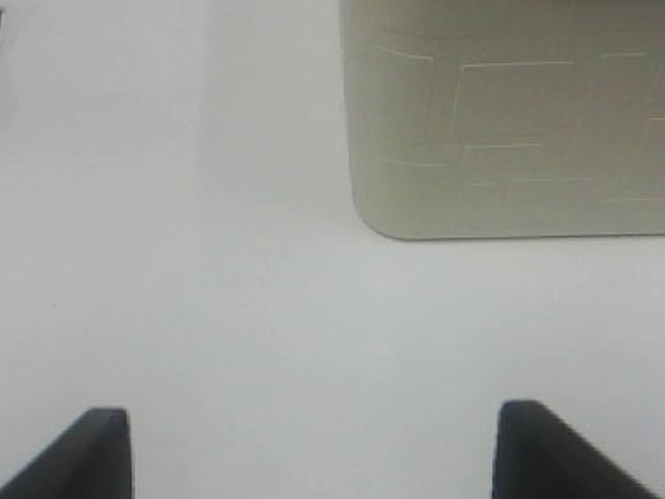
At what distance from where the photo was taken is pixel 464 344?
41.8cm

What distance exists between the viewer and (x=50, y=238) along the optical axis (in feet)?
1.505

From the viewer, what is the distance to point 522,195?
42.5 cm

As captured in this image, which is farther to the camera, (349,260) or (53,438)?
(349,260)

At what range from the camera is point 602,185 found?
0.421 meters

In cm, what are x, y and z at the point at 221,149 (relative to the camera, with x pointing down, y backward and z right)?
(-5.9, -50.4, -6.6)

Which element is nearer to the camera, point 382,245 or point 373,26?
point 373,26

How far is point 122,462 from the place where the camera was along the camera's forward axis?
0.111 metres

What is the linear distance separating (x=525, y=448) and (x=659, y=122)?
0.317 m

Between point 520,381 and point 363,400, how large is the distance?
0.075 m

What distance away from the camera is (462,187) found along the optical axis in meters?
0.419

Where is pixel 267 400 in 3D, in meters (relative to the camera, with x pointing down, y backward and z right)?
(0.070, -0.397, -0.030)

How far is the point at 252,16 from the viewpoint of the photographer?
0.587 metres

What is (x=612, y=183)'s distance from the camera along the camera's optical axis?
0.421 metres

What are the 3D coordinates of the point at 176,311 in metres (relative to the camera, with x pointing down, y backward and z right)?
(0.031, -0.429, -0.078)

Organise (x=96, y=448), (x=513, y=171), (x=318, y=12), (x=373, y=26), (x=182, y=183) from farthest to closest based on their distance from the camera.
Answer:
(x=318, y=12) → (x=182, y=183) → (x=513, y=171) → (x=373, y=26) → (x=96, y=448)

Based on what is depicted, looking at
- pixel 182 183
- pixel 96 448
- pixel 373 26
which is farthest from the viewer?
pixel 182 183

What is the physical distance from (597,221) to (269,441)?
0.665ft

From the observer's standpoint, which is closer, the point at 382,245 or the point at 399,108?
the point at 399,108

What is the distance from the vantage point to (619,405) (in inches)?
15.66

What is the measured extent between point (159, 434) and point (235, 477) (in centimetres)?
4.1

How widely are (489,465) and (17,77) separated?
37.9cm

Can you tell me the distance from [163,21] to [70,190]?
16.4cm
